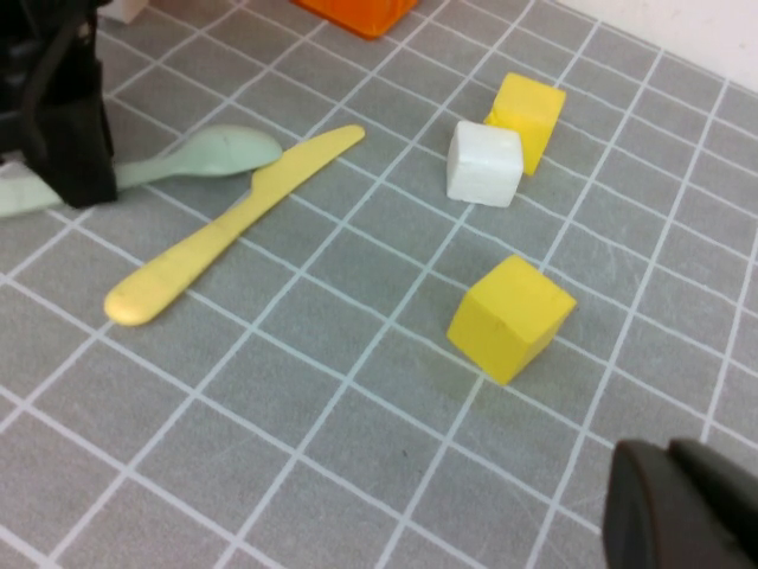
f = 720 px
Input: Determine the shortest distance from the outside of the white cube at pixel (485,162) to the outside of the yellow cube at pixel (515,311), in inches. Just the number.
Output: 3
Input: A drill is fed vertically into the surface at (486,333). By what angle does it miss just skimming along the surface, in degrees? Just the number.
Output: 0
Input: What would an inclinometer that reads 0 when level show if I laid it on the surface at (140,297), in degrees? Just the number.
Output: 10
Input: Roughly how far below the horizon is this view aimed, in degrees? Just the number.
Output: 51
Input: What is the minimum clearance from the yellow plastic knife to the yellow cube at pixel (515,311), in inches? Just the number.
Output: 4
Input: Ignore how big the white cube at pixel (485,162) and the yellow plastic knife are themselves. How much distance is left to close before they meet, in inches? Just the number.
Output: 2
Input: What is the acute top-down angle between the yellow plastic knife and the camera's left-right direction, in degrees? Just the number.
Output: 58
